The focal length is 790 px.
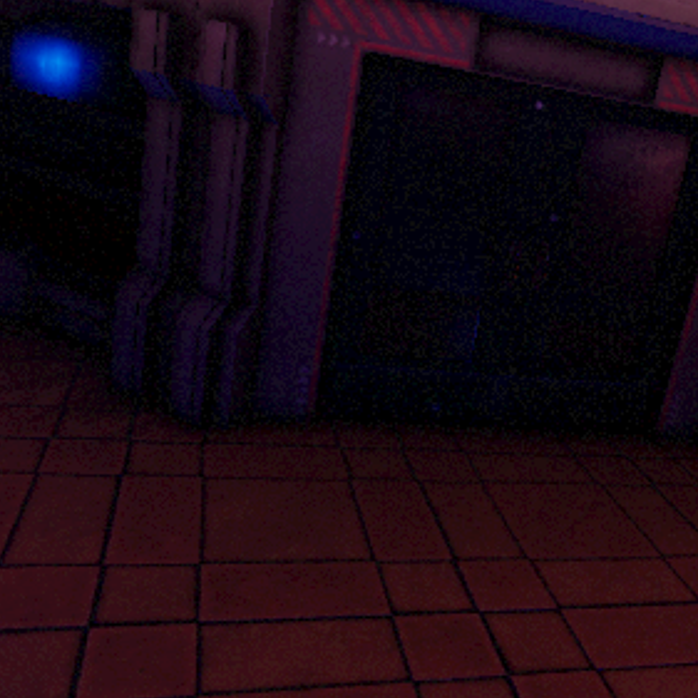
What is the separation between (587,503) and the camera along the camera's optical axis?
16.9 feet

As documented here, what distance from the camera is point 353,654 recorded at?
3601 millimetres

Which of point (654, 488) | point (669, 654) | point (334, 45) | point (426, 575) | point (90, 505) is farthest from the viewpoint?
point (654, 488)

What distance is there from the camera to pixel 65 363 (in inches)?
249

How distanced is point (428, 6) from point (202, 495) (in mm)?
3285

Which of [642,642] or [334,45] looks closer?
[642,642]

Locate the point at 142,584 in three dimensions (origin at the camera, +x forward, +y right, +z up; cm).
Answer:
(394, -92, -109)

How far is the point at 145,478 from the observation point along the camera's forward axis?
4.87 meters

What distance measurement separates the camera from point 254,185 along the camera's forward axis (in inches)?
206

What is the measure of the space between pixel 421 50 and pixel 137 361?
9.38 ft

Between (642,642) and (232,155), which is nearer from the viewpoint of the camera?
(642,642)

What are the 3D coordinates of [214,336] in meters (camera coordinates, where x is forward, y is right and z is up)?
(5.41, -0.83, 0.09)

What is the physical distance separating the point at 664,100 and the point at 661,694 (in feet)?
12.8

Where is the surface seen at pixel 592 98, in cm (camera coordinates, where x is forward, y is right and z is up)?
(535, 173, 178)

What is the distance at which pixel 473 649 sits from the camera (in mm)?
3692

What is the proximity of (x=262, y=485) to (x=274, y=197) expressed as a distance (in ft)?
5.96

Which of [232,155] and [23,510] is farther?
[232,155]

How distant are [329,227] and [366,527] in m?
1.99

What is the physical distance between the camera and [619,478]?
555cm

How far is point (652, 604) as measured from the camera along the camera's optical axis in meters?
4.14

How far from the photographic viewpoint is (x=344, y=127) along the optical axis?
5.14 m

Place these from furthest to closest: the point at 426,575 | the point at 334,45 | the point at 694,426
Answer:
the point at 694,426 → the point at 334,45 → the point at 426,575

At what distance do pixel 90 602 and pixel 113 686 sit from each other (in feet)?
1.80
